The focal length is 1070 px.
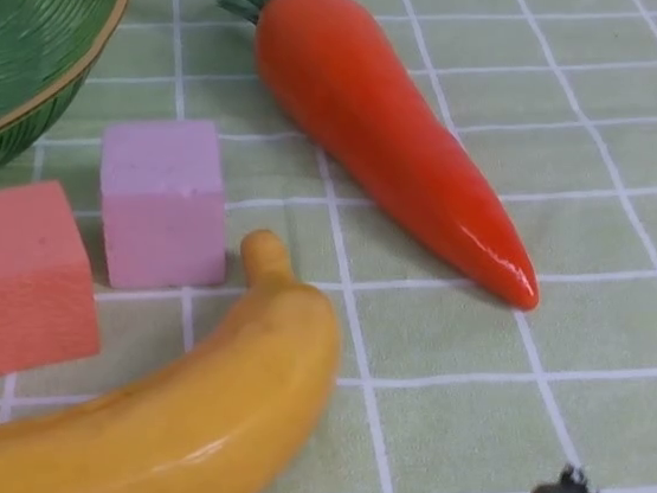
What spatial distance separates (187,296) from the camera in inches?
12.32

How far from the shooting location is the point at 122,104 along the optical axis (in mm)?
390

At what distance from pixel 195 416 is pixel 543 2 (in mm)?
287

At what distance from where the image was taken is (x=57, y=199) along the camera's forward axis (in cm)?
28.8

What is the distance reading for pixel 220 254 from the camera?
0.310 metres

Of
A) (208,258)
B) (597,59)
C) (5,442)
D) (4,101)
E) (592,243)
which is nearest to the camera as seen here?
(5,442)

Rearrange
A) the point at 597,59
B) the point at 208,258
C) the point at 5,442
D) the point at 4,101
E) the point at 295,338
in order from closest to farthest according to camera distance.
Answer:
the point at 5,442
the point at 295,338
the point at 208,258
the point at 4,101
the point at 597,59

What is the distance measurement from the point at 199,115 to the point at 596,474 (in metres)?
0.192

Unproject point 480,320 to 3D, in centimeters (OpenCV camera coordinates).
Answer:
(4.4, 2.1, 31.2)

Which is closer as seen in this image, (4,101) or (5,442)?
(5,442)

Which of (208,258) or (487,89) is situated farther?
(487,89)

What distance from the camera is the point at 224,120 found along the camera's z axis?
38.3cm

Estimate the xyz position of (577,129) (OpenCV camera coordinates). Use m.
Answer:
(0.088, -0.041, 0.389)

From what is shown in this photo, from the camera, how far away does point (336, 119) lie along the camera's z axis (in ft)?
1.148

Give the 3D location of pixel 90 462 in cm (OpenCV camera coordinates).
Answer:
(-5.1, 4.7, 22.7)

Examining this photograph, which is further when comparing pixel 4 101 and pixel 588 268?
pixel 4 101

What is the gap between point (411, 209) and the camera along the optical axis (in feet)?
1.079

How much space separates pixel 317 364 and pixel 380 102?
113mm

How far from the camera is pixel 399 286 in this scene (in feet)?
1.055

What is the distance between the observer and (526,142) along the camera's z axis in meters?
0.381

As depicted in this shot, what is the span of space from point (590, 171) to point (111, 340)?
0.569 ft

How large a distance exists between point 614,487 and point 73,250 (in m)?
0.148

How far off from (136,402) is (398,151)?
0.425 ft
